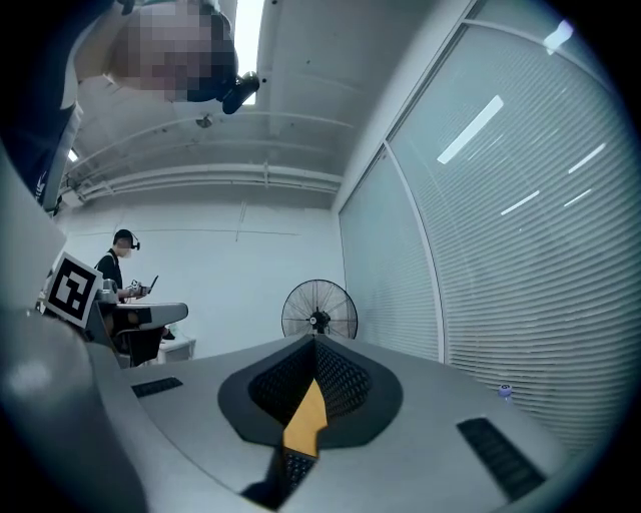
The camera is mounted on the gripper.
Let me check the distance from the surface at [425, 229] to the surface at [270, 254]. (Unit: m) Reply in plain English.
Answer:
The distance is about 1.25 m.
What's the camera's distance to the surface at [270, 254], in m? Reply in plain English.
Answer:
1.41 m or so.
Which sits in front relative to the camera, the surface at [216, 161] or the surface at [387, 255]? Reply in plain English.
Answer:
The surface at [387, 255] is nearer.
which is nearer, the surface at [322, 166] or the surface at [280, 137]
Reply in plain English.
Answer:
The surface at [280, 137] is nearer the lens.
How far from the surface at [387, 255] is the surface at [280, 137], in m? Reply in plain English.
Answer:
They're about 1.53 m apart.
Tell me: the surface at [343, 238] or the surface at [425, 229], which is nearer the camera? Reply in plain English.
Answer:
Pretty sure it's the surface at [425, 229].
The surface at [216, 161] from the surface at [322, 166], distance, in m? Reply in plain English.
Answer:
1.24 m
